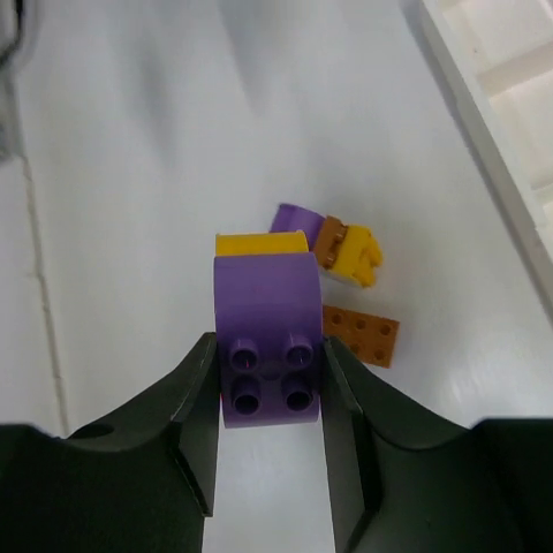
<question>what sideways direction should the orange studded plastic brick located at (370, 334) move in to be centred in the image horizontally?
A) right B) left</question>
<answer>B</answer>
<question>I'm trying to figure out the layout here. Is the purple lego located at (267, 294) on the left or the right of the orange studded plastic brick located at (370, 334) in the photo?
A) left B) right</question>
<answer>A</answer>
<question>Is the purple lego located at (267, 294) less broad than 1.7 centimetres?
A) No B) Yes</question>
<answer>A</answer>
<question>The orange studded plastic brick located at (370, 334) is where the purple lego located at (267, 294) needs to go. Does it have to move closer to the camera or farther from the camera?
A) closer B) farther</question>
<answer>B</answer>
